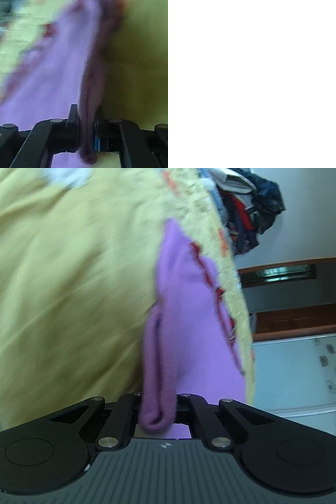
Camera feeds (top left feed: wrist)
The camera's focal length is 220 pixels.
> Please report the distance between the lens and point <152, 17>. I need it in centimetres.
18.3 cm
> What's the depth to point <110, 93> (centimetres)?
19.7 cm
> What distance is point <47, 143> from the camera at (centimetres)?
8.0 cm
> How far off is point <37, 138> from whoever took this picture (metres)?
0.082 m
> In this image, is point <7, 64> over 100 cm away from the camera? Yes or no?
No
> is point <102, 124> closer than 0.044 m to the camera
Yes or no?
No
